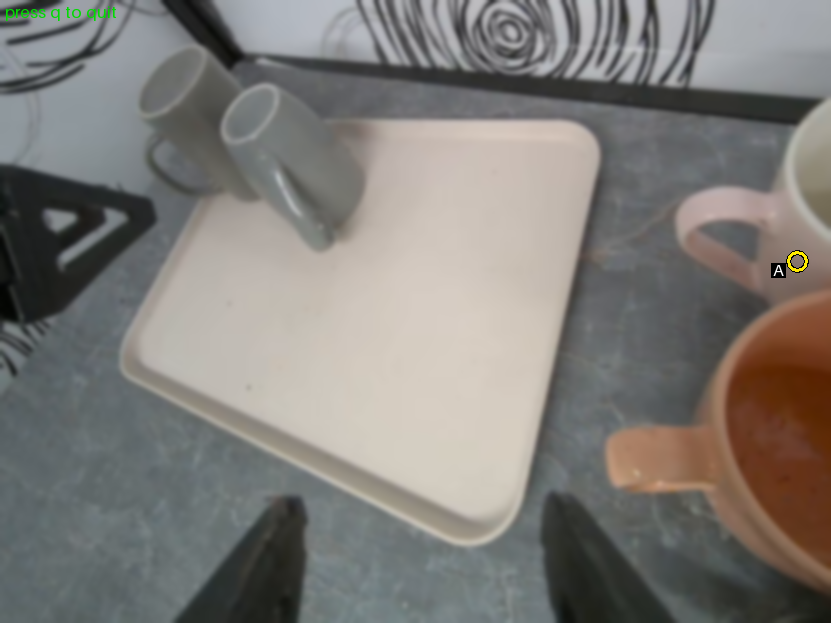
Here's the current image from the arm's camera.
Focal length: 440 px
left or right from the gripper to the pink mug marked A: right
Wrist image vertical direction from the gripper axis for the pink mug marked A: up
